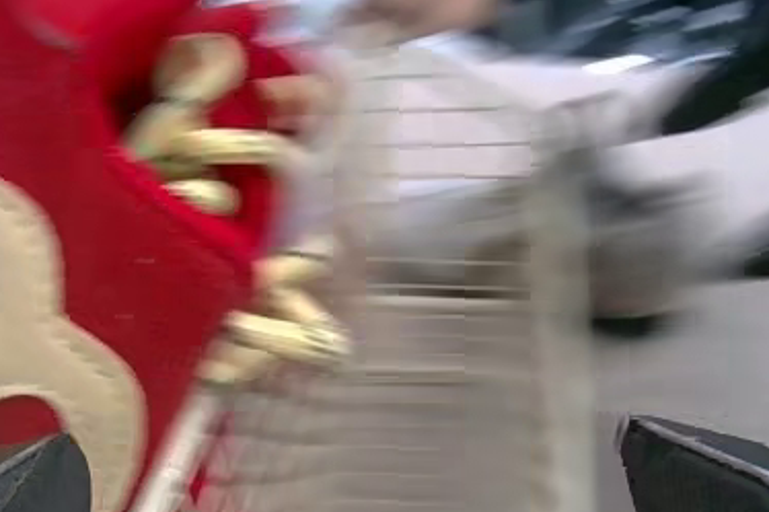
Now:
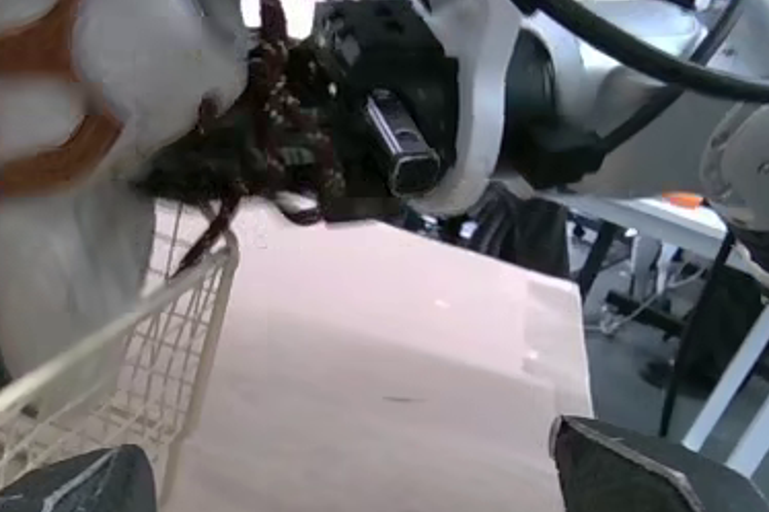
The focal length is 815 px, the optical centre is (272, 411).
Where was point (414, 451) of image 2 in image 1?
out of view
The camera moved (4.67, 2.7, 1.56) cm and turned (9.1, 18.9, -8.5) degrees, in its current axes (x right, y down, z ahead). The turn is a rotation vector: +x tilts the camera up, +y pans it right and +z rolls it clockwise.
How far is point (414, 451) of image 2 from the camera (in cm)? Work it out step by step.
Same point in image 1: out of view, so can't triangulate
Depth ≈ 38.6 cm
